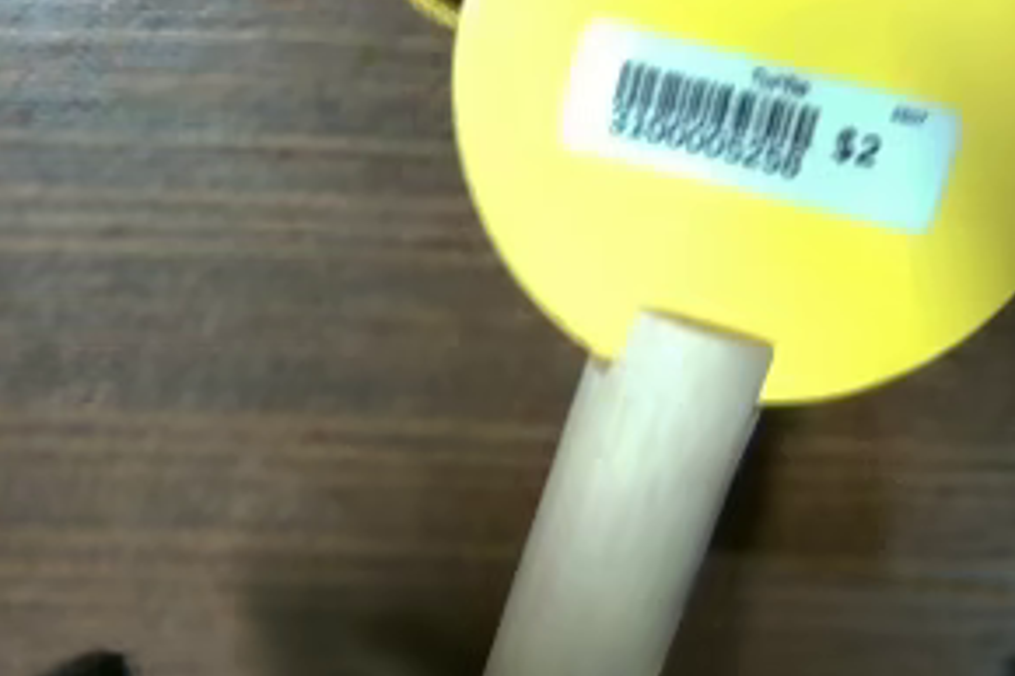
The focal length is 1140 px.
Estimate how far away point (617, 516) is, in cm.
9.4
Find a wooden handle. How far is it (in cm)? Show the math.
Pixel: (589, 621)
Edge pixels: (510, 598), (666, 650)
Size in pixels = √((666 − 510)² + (650 − 598)²) = 164 px
Real size ≈ 1.4 cm
Distance = focal length × real size / size in pixels = 1140 × 1.4 / 164 = 9.7 cm
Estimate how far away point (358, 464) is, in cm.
10.9
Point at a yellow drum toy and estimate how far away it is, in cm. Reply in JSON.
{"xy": [782, 26], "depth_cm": 8.6}
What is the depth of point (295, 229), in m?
0.102
